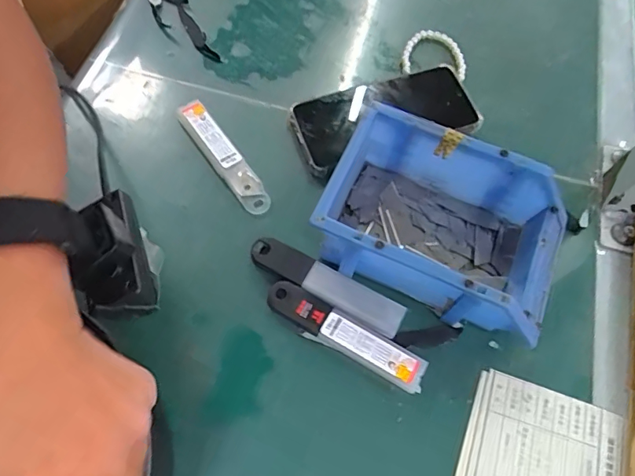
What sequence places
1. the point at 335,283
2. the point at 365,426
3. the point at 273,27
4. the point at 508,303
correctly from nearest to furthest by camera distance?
1. the point at 508,303
2. the point at 365,426
3. the point at 335,283
4. the point at 273,27

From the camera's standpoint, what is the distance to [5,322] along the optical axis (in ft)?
0.628

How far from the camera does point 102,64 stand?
0.497 metres

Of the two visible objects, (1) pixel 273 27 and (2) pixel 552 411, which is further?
(1) pixel 273 27

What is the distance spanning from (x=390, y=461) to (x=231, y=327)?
5.85 inches

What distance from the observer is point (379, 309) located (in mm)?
372

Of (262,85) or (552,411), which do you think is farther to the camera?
(262,85)

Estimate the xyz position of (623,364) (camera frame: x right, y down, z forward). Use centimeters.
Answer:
(23.3, 9.6, 36.7)

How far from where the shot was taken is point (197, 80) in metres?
0.473

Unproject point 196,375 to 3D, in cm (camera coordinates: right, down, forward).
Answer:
(-8.8, 10.1, 35.3)

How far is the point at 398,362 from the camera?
352 mm

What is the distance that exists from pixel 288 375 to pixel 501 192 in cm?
22.4

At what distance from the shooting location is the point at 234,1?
0.520m

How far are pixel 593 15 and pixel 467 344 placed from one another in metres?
0.443

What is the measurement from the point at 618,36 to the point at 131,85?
0.507 m

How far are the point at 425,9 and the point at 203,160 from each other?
1.187 feet

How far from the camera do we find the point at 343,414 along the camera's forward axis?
13.61 inches

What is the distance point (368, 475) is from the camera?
1.081 feet

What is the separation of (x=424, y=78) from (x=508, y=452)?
336mm

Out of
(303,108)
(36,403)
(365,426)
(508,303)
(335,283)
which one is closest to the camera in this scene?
(36,403)

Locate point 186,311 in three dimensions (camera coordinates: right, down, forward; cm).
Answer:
(-10.0, 5.6, 36.9)

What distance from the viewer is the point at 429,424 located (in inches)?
13.71
